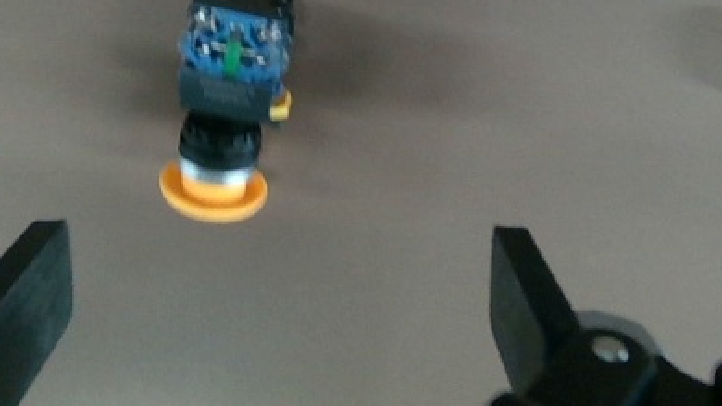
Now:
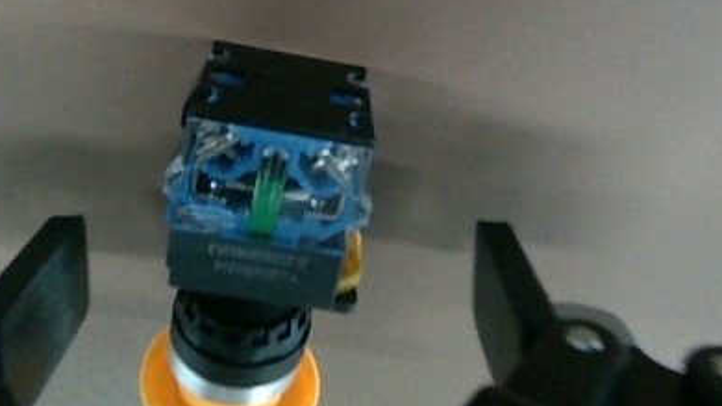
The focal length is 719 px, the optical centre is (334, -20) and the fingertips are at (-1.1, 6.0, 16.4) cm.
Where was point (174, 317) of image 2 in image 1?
[181, 137]
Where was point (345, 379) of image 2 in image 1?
[288, 206]
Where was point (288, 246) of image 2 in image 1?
[244, 82]
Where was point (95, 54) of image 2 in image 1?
out of view
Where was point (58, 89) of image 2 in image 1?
[118, 7]
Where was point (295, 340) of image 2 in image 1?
[250, 146]
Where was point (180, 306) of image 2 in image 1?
[184, 128]
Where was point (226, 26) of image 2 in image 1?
out of view
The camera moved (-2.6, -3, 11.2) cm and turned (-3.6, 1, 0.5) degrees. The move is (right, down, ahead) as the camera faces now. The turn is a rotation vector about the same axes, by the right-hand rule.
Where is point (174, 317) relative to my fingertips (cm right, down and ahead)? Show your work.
In image 1: (181, 137)
Lens distortion: small
Without the rotation = (181, 137) rotated by (3.6, -1, -0.5) degrees = (171, 92)
Disparity in y = 92 - 317 = -225 px
Pixels from centre = 92 - (-20) = 112 px
Depth = (focal length * move down - pixels from centre * move ahead) / disparity = (719 * (-3) - 112 * 11.2) / (-225) = (-2157 - 1254.4) / (-225) = -3411.4 / (-225) = 15.2 cm
Right of the camera = (x - centre x) * depth / focal length = (174 - 334) * 15.2 / 719 = -3.4 cm
Down from the camera = (y - centre y) * depth / focal length = (317 - (-20)) * 15.2 / 719 = 7.1 cm
Offset = (right, down, depth) - fingertips = (-3.4, 7.1, 15.2) - (-1.1, 6.0, 16.4) = (-2.3, 1.1, -1.2) cm
Is that point where the fingertips would close? maybe
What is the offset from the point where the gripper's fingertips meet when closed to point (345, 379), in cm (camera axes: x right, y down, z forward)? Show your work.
In image 1: (288, 206)
Lens distortion: small
Without the rotation = (288, 206) rotated by (3.6, -1, -0.5) degrees = (278, 158)
Disparity in y = 158 - 379 = -221 px
Pixels from centre = 158 - (-20) = 178 px
Depth = (focal length * move down - pixels from centre * move ahead) / disparity = (719 * (-3) - 178 * 11.2) / (-221) = (-2157 - 1993.6) / (-221) = -4150.6 / (-221) = 18.8 cm
Right of the camera = (x - centre x) * depth / focal length = (345 - 334) * 18.8 / 719 = 0.3 cm
Down from the camera = (y - centre y) * depth / focal length = (379 - (-20)) * 18.8 / 719 = 10.4 cm
Offset = (right, down, depth) - fingertips = (0.3, 10.4, 18.8) - (-1.1, 6.0, 16.4) = (1.4, 4.4, 2.4) cm
Is that point where the fingertips would close? no
